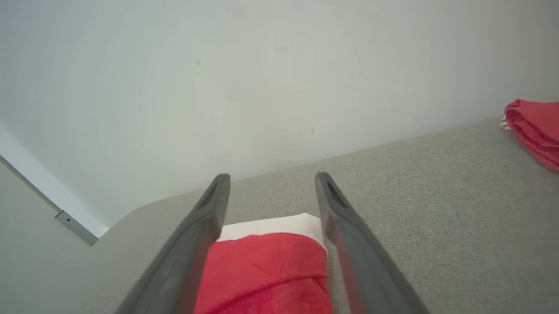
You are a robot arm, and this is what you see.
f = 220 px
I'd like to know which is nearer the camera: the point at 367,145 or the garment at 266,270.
The garment at 266,270
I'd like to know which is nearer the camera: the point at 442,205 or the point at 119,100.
The point at 442,205
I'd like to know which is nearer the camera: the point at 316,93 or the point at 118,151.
The point at 316,93
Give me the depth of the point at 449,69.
About 392 mm
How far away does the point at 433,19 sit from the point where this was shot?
About 357 mm
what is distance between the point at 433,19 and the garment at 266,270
About 478 mm
